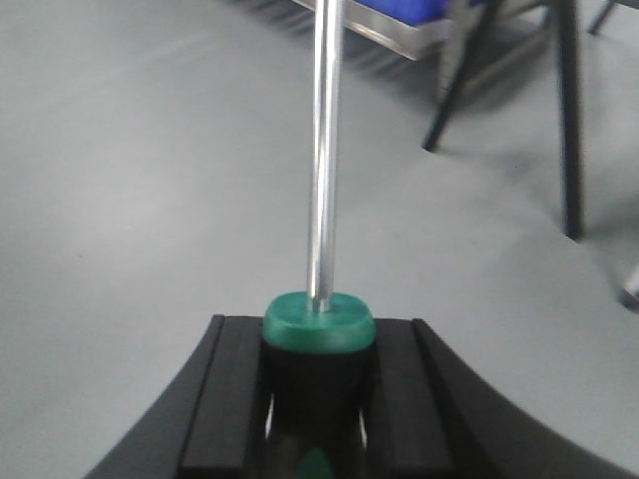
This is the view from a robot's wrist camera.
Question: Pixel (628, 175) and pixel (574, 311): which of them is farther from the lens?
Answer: Pixel (628, 175)

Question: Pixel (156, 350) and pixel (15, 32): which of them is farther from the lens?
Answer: Pixel (15, 32)

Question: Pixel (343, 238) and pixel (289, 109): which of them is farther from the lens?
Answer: Pixel (289, 109)

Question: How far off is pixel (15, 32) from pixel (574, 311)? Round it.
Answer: 2.6 meters

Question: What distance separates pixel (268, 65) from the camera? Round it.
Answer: 2.1 meters

